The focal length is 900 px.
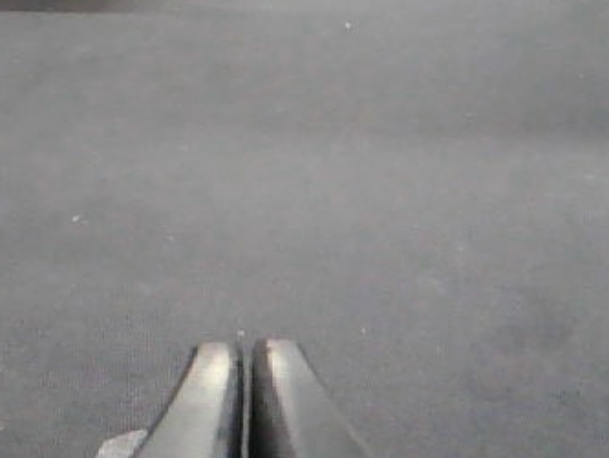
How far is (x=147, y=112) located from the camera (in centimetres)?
78.9

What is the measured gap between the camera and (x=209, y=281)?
0.579 meters

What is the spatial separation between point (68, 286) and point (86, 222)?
0.244 ft

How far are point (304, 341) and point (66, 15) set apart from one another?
63.4 cm

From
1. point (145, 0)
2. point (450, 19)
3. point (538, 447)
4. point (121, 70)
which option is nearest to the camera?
point (538, 447)

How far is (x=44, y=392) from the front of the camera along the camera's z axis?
0.498 m

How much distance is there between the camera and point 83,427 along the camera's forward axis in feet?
1.561

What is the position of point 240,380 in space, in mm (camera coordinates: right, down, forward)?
(-8, 19, 116)

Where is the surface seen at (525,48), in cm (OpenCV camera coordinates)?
(21.1, -17.3, 88.2)

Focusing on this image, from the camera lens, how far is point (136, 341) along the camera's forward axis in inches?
20.92

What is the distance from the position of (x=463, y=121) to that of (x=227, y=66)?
0.243 meters

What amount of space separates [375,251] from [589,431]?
18.3 cm

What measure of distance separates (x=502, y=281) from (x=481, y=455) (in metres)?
0.143

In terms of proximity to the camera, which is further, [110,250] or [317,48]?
[317,48]

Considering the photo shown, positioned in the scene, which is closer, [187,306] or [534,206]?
[187,306]

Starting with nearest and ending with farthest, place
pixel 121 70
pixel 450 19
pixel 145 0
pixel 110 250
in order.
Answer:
pixel 110 250 < pixel 121 70 < pixel 450 19 < pixel 145 0

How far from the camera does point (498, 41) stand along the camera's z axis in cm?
89.8

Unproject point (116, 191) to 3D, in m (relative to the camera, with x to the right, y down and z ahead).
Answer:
(-0.142, -0.028, 0.676)

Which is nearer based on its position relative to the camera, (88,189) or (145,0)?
(88,189)

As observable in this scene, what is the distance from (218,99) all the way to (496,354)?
389 mm

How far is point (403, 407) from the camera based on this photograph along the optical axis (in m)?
0.484

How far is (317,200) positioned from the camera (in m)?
0.658

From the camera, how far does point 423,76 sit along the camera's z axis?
2.747 ft
